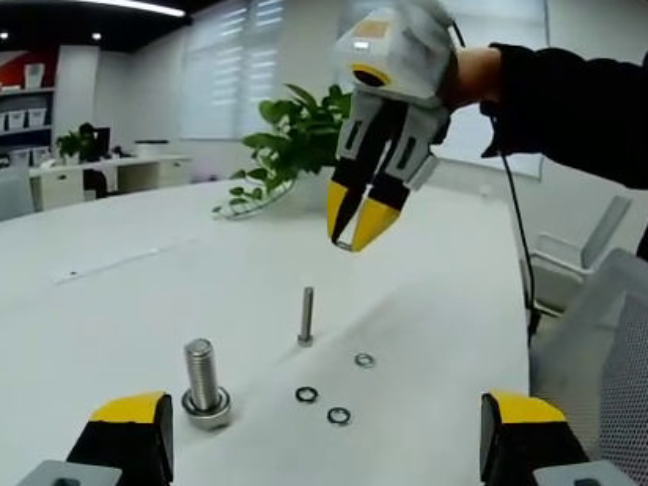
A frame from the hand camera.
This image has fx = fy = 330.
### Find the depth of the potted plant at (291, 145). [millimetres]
Relative to the camera, the potted plant at (291, 145) sits at a depth of 837 mm.

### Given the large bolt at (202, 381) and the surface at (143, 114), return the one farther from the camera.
Between the large bolt at (202, 381) and the surface at (143, 114), the one lying at greater depth is the surface at (143, 114).

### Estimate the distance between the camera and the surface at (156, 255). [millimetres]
The distance from the camera to the surface at (156, 255) is 508 mm.

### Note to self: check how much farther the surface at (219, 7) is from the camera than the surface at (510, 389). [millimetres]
The offset in depth of the surface at (219, 7) relative to the surface at (510, 389) is 3371 mm.

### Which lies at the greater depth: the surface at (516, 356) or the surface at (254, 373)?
Between the surface at (516, 356) and the surface at (254, 373), the object deeper in the scene is the surface at (516, 356).

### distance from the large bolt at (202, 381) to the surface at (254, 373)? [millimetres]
The straight-line distance between the large bolt at (202, 381) and the surface at (254, 373) is 81 mm.

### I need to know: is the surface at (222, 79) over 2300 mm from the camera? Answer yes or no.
yes

